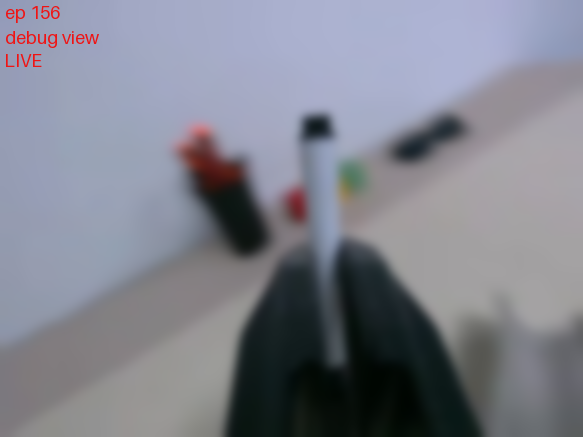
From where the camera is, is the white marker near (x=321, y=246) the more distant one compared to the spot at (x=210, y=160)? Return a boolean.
false

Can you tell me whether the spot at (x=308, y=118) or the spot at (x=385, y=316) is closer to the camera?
spot at (x=385, y=316)

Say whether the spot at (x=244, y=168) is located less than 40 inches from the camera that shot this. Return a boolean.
true

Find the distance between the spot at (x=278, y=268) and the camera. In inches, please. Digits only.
3

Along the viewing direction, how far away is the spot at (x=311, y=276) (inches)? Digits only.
3

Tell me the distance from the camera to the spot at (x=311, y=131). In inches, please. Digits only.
4

